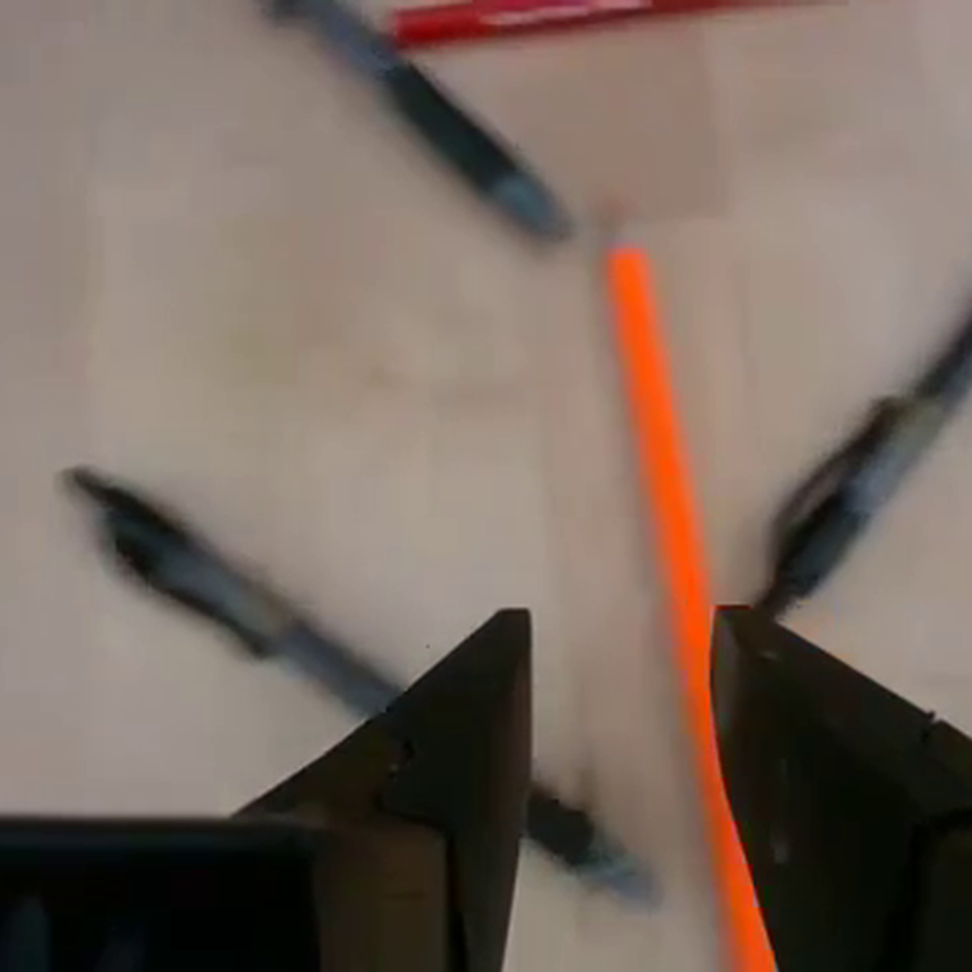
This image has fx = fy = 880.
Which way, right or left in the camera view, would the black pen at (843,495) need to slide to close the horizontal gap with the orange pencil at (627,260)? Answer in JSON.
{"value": "left"}
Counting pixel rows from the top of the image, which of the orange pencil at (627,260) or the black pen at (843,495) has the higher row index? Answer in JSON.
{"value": "the black pen"}
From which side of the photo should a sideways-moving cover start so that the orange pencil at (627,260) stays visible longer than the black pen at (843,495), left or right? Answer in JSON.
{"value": "right"}
